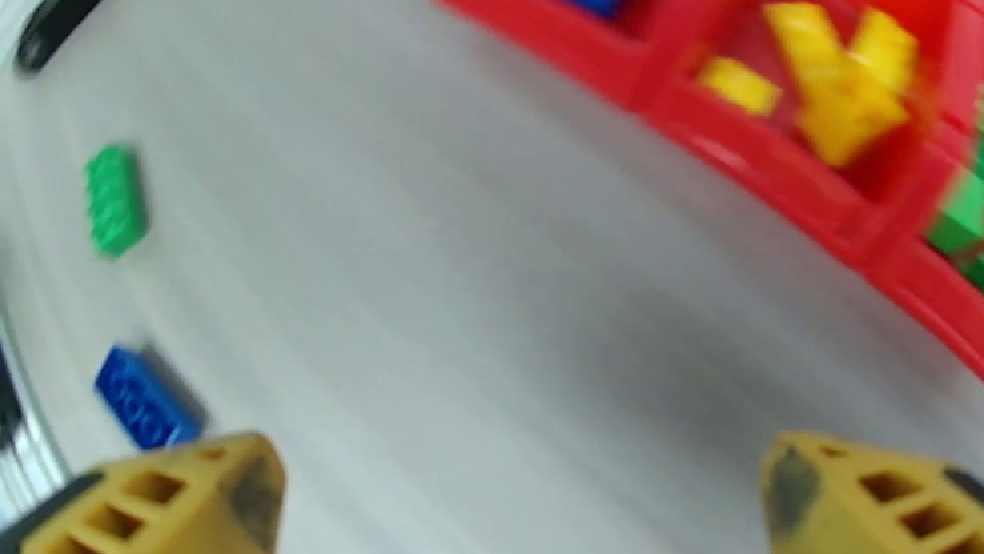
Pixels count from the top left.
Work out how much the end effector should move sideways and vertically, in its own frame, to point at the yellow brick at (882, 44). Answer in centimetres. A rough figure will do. 19 right, then 5 up
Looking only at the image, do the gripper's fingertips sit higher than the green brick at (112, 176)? no
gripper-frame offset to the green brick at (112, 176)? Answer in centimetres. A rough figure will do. 25 left, then 2 down, then 18 forward
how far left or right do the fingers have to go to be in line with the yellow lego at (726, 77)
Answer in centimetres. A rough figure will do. 9 right
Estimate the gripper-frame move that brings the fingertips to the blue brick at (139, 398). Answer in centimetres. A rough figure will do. 19 left, then 10 down, then 8 forward
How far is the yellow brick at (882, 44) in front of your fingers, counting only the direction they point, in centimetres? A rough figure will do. 20
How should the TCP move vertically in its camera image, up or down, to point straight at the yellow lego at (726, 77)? up
